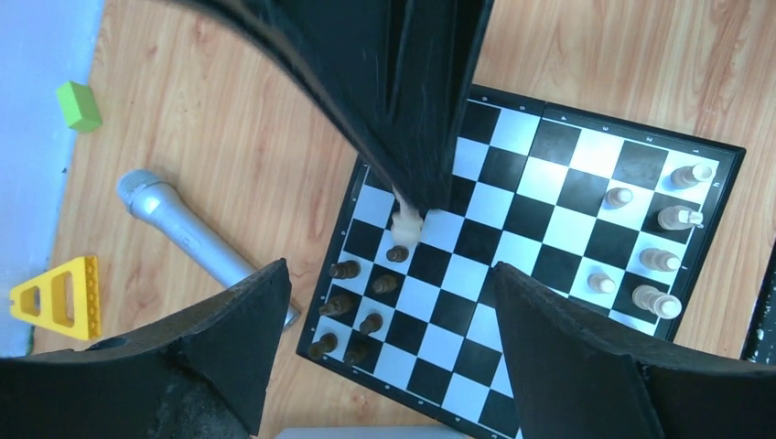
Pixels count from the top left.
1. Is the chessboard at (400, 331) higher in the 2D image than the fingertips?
No.
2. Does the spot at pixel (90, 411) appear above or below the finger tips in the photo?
Below.
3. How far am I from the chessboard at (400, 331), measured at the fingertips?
21.0 centimetres.
